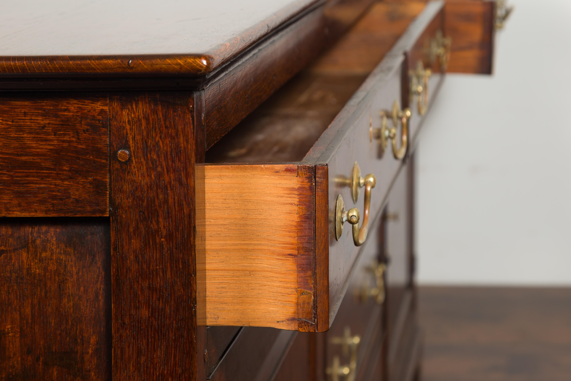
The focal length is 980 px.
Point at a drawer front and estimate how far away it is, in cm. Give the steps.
Location: (342, 182)
Edges: (330, 321), (397, 59)
Apparent span = sqrt((397 - 330)^2 + (321 - 59)^2) = 270 px
Real span: about 29.2 cm
Depth = focal length * real span / apparent span = 980 * 29.2 / 270 = 106.0 cm
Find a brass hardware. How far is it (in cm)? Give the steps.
Location: (355, 212)
Edges: (338, 240), (369, 173)
Apparent span = sqrt((369 - 338)^2 + (240 - 173)^2) = 74 px
Real span: about 7.3 cm
Depth = focal length * real span / apparent span = 980 * 7.3 / 74 = 96.7 cm
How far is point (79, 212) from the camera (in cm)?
93.0
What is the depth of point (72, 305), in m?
0.96
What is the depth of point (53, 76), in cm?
89.8
